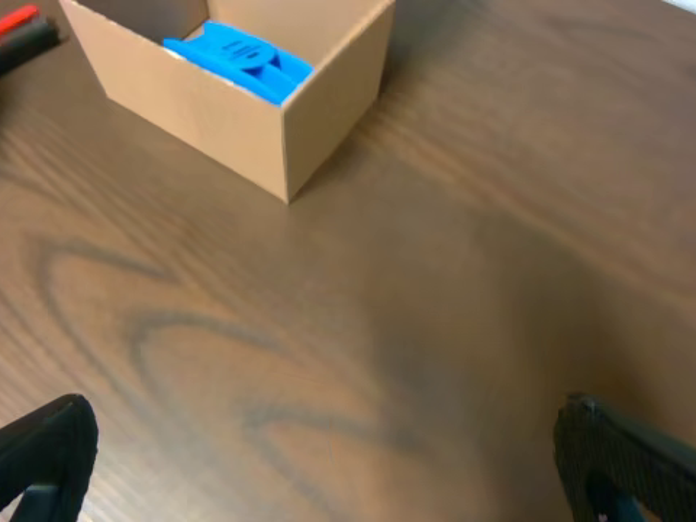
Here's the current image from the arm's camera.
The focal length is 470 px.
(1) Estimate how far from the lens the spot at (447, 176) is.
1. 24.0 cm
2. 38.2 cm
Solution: 2.
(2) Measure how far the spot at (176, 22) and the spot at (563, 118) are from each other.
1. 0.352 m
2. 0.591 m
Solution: 1.
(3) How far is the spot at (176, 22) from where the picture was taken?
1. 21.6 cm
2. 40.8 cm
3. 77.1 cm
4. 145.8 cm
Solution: 2.
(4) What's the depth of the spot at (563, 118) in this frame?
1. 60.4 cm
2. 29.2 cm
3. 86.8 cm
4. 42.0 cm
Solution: 4.
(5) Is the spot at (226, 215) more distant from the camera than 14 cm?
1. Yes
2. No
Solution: 1.
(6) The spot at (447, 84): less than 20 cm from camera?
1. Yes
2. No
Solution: 2.
